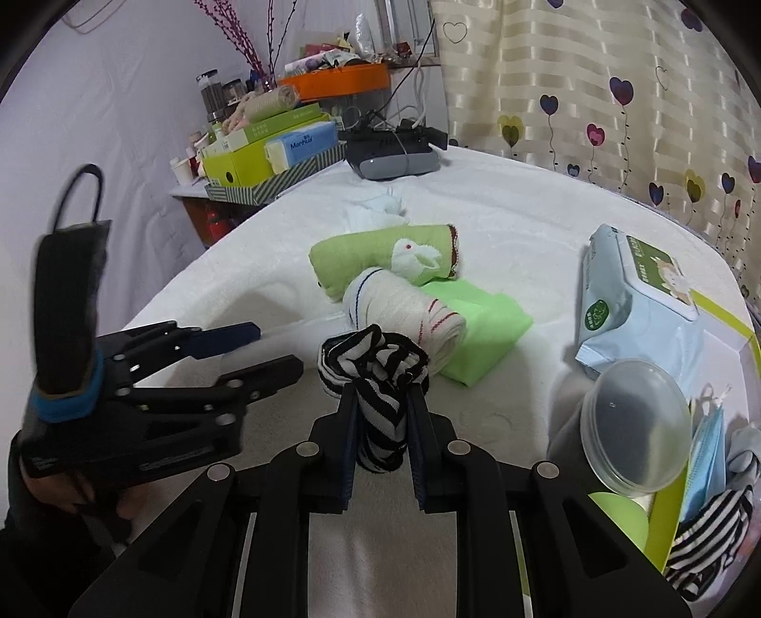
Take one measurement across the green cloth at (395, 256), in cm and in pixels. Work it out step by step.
True span ≈ 10.6 cm
Endpoints: (315, 271), (456, 246)
Span in pixels = sqrt((456 - 315)^2 + (271 - 246)^2) = 143 px
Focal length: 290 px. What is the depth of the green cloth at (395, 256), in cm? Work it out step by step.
Distance from the camera = focal length * true span / span in pixels = 290 * 10.6 / 143 = 21.5 cm
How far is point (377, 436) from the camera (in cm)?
10.6
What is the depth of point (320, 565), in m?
0.112
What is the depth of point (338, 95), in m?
0.566
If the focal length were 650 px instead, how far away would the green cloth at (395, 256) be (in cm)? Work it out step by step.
Distance from the camera = focal length * true span / span in pixels = 650 * 10.6 / 143 = 48.2 cm
